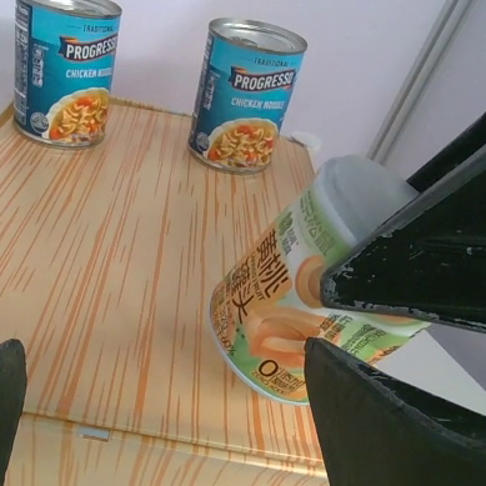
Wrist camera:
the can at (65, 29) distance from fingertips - 32cm
